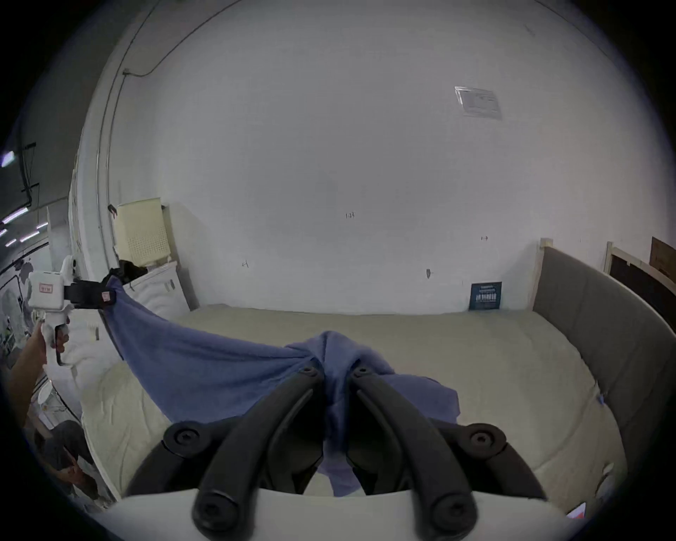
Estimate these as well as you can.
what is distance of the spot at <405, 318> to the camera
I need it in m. About 0.877 m.
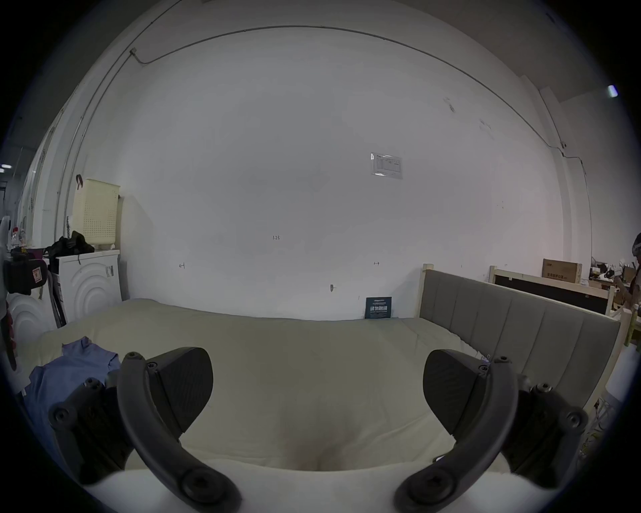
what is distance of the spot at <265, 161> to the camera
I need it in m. About 1.038 m.
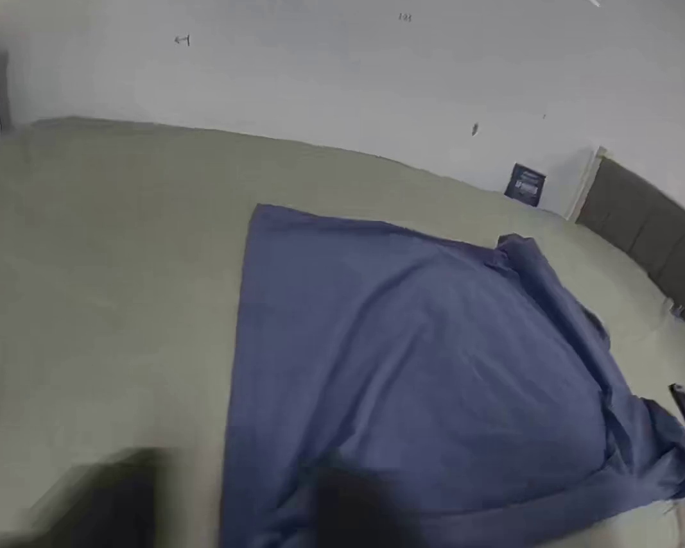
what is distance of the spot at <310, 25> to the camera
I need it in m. About 0.938 m.
